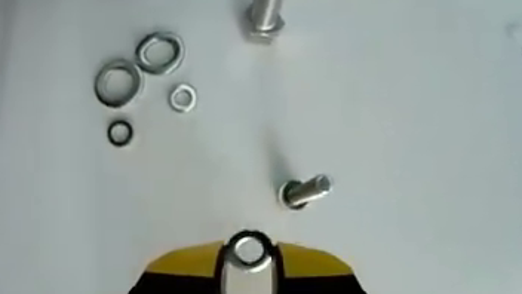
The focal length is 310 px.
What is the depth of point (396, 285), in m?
0.17
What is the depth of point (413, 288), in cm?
17.0
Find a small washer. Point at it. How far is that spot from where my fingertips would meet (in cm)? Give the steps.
Where the fingertips would meet: pixel (246, 250), depth ≈ 12.5 cm
Small washer: pixel (156, 37), depth ≈ 22.2 cm
Forward = object depth - fingertip depth = 22.2 - 12.5 = 9.7 cm
Right of the fingertips ≈ -6.3 cm
Down from the fingertips ≈ -11.3 cm
Total distance = √(forward² + right² + down²) = √(9.7² + (-6.3)² + (-11.3)²) = 16.2 cm
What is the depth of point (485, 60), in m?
0.25
